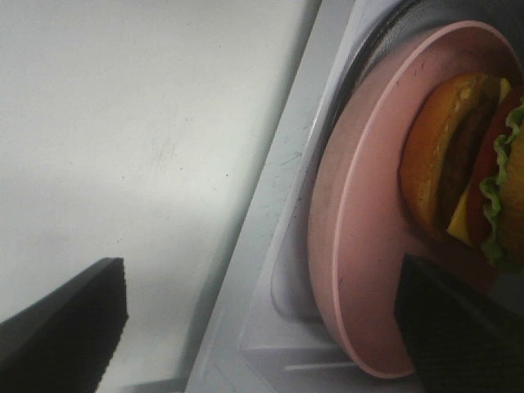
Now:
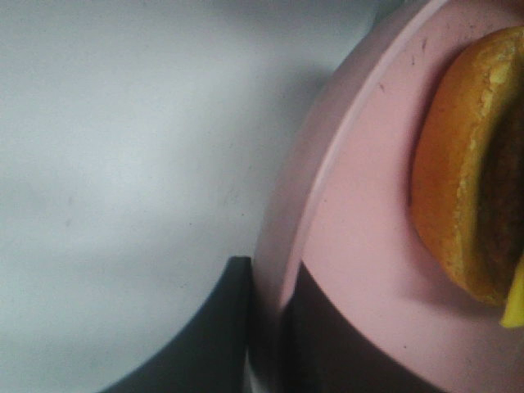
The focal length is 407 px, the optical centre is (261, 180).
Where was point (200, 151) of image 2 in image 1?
[130, 111]
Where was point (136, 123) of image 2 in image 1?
[55, 80]
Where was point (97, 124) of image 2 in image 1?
[12, 81]
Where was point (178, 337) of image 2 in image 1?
on the gripper
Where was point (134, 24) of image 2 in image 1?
out of view
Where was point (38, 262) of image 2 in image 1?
out of view
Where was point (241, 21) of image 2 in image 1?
out of view
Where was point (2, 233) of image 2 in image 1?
out of view
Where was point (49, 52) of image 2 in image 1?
out of view
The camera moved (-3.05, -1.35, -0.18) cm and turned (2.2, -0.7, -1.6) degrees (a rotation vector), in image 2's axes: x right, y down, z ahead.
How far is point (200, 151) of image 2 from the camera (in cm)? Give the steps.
Same point in image 1: (130, 111)
Lens distortion: small
With the camera's turn undone = (130, 111) rotated by (-2.2, 0.7, 1.6) degrees = (138, 124)
Disparity in x = 138 - 200 = -62 px
Pixels from centre = 138 - 261 = -123 px
Depth = (focal length * move right - pixels from centre * move ahead) / disparity = (407 * (-3.05) - (-123) * (-0.18)) / (-62) = (-1241.35 - 22.14) / (-62) = -1263.49 / (-62) = 20.4 cm
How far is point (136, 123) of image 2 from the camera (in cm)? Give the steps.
Same point in image 1: (55, 80)
Lens distortion: small
With the camera's turn undone = (55, 80) rotated by (-2.2, 0.7, 1.6) degrees = (66, 91)
Disparity in x = 66 - 136 = -70 px
Pixels from centre = 66 - 261 = -195 px
Depth = (focal length * move right - pixels from centre * move ahead) / disparity = (407 * (-3.05) - (-195) * (-0.18)) / (-70) = (-1241.35 - 35.1) / (-70) = -1276.45 / (-70) = 18.2 cm
